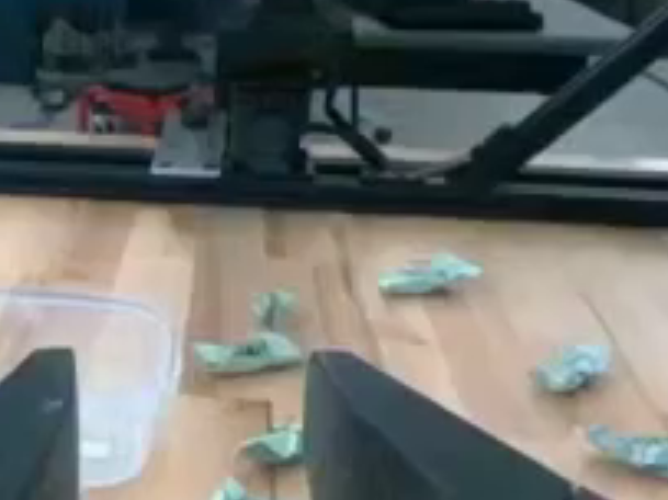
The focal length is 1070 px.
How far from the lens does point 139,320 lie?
0.42 metres

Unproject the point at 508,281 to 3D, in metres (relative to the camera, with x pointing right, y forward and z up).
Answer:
(0.072, 0.493, -0.013)

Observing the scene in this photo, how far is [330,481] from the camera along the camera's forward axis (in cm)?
9.9

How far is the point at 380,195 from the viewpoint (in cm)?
57.9

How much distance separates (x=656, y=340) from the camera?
459 mm

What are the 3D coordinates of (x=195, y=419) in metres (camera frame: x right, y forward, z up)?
(-0.049, 0.374, -0.059)

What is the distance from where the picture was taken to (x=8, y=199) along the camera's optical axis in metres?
0.52

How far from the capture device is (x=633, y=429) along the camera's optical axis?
0.40 metres

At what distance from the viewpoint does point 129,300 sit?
43.5 centimetres

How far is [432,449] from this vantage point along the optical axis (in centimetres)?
8.5

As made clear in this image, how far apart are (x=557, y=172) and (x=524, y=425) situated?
0.857 ft

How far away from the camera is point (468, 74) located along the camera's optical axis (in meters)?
1.02

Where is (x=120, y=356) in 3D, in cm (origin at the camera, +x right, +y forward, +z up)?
(-8.1, 39.8, -4.1)
